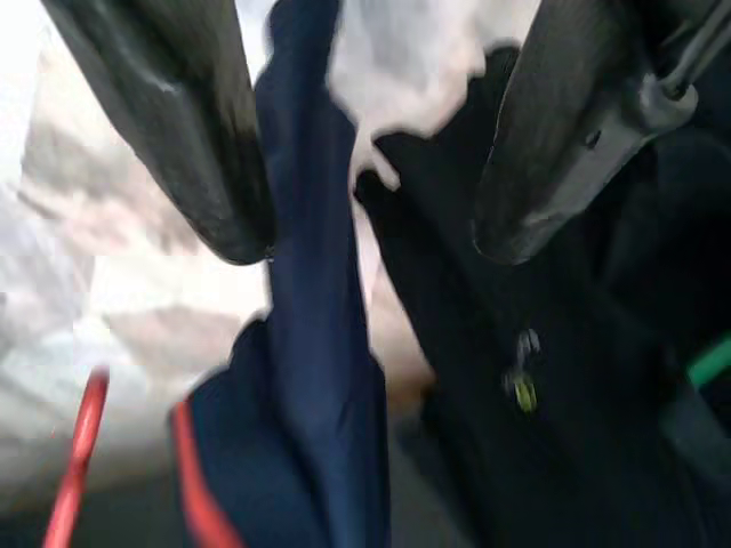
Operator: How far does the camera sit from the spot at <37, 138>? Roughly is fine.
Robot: Depth: 71 cm.
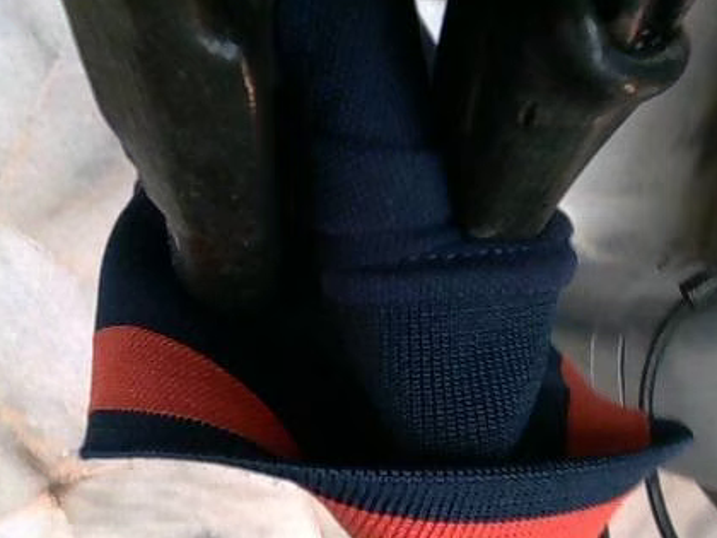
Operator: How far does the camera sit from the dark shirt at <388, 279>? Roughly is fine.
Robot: Depth: 7 cm.
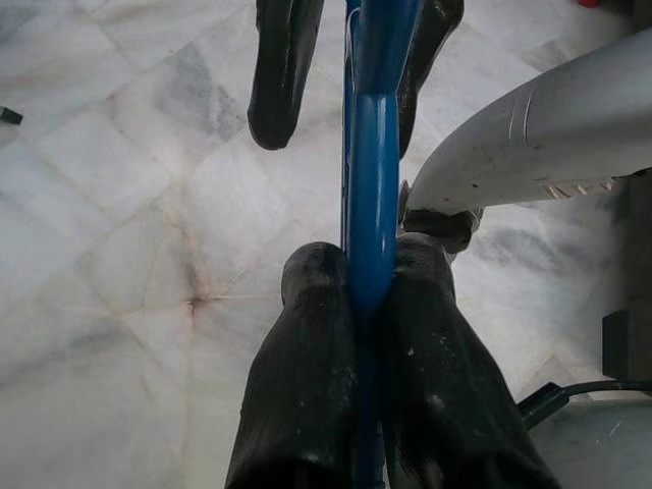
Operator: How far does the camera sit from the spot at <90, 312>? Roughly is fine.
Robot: Depth: 75 cm.
